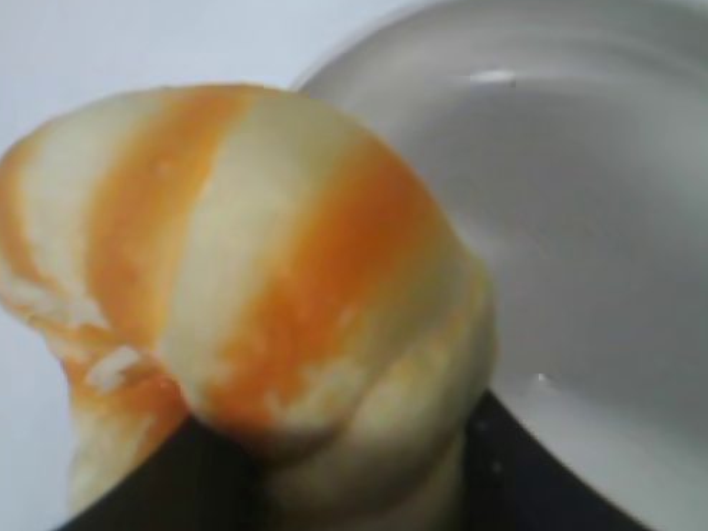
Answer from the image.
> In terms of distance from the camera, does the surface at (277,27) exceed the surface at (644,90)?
yes
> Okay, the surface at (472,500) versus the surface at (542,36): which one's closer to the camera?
the surface at (472,500)
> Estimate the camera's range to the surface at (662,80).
about 0.185 meters
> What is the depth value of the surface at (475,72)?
about 0.200 meters
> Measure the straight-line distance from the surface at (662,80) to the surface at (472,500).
about 0.143 meters
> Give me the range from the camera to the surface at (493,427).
about 0.092 meters
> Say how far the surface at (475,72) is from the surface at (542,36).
about 0.020 meters
